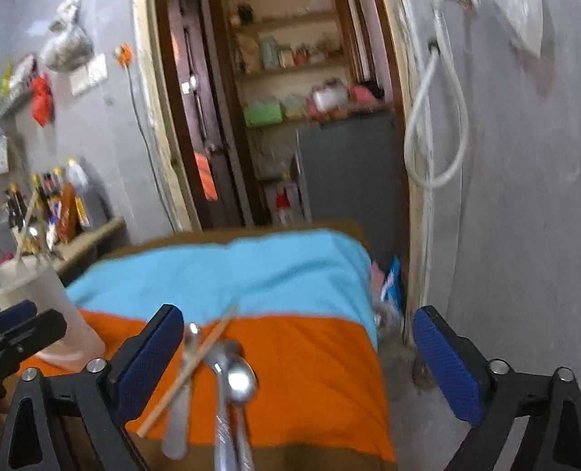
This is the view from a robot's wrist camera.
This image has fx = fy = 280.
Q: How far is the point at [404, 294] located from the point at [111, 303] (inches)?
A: 39.1 in
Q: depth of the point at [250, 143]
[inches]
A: 76.1 in
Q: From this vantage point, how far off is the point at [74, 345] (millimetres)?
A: 225 mm
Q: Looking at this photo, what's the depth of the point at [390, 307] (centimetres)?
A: 105.5 cm
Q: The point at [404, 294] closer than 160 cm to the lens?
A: yes
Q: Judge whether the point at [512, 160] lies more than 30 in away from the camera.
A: no
